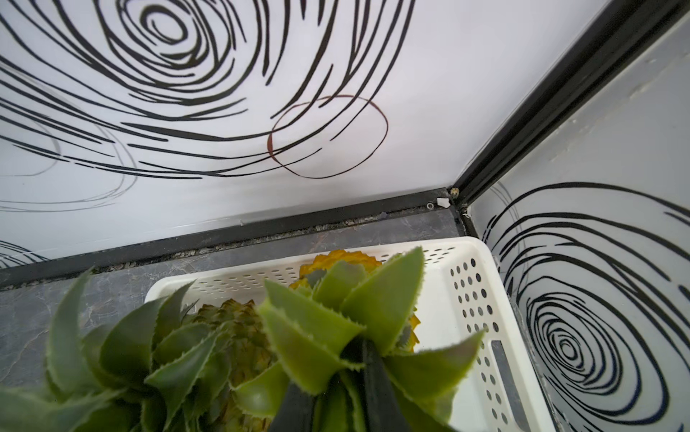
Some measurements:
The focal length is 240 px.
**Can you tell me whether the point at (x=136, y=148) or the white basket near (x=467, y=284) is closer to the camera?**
the point at (x=136, y=148)

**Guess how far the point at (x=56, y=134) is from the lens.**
approximately 18.4 cm

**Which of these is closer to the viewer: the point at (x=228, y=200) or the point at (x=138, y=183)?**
the point at (x=138, y=183)

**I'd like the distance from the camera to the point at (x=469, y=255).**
approximately 25.9 cm

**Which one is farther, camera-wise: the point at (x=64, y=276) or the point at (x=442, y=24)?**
the point at (x=64, y=276)

